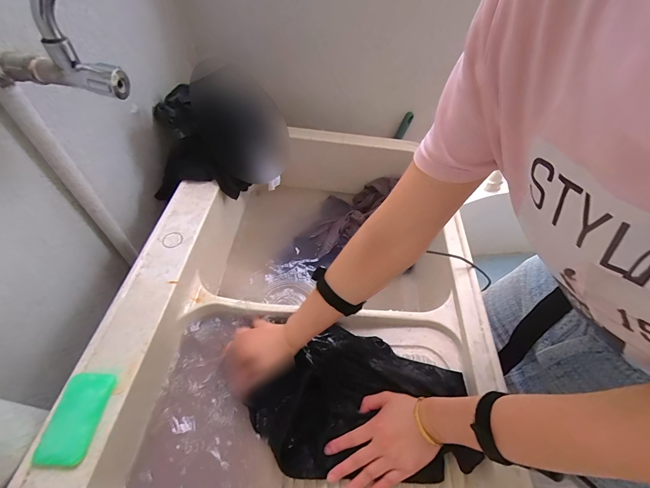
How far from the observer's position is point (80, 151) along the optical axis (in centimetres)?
50.0

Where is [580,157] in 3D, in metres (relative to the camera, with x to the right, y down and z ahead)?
(0.159, -0.054, 0.184)

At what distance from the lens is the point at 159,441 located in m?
0.426

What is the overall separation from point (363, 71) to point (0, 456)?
2.984 ft

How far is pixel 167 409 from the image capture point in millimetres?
449

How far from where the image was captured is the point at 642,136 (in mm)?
151

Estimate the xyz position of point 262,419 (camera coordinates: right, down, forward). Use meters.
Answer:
(-0.096, 0.272, 0.458)

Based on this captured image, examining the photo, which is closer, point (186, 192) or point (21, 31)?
point (21, 31)

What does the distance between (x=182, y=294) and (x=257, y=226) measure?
36.4cm

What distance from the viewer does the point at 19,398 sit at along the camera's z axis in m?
0.461

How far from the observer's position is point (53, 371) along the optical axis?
519mm

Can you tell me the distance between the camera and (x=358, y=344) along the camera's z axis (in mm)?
505

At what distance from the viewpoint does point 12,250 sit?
40.4cm

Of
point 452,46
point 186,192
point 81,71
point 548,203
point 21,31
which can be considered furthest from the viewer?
point 452,46

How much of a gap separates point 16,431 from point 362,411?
422 millimetres

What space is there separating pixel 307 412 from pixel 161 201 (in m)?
0.572

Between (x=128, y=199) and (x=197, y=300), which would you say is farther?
(x=128, y=199)

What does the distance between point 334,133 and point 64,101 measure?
1.738 ft

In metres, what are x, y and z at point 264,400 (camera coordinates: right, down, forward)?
(-0.093, 0.240, 0.453)

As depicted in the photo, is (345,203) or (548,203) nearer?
(548,203)

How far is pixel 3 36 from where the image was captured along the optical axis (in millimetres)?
399

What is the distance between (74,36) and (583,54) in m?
0.681

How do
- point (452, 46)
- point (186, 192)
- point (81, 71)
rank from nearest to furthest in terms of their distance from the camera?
1. point (81, 71)
2. point (186, 192)
3. point (452, 46)
